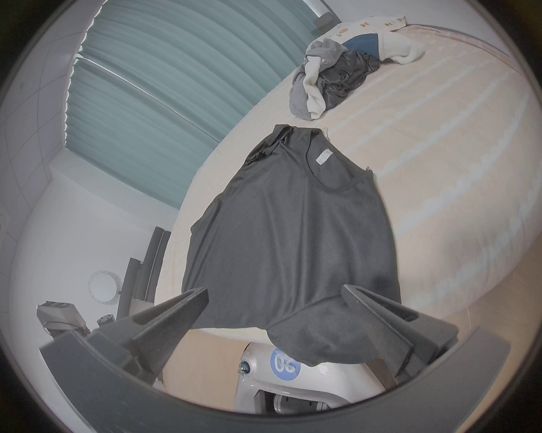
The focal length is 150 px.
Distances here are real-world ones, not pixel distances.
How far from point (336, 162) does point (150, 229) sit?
2786mm

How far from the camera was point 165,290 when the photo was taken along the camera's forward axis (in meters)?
0.609

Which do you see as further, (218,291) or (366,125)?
(218,291)

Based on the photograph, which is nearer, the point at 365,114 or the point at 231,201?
the point at 365,114

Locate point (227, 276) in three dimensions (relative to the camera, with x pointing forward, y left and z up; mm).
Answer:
(298, 93, -129)

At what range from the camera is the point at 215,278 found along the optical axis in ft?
1.067

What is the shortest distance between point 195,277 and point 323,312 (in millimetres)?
396

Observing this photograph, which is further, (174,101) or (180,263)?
(174,101)

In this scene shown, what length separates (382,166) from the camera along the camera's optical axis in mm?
165

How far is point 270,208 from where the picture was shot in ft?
0.956

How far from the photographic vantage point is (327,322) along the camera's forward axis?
0.433 feet

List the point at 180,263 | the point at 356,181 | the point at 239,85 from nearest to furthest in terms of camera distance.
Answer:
the point at 356,181, the point at 180,263, the point at 239,85

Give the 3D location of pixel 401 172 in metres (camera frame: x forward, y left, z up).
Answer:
(0.142, -0.166, 0.056)

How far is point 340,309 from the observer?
5.05 inches

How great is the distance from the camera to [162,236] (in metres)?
2.104

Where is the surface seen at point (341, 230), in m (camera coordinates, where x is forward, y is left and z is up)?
(0.171, -0.089, -0.017)

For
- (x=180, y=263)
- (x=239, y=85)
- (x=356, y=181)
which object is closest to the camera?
(x=356, y=181)

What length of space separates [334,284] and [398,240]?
0.083 m

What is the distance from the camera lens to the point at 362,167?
7.34 inches

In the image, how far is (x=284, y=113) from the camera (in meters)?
0.478

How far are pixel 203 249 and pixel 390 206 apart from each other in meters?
0.476

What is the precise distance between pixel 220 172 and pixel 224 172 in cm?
6.3

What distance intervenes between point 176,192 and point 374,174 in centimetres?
268.4
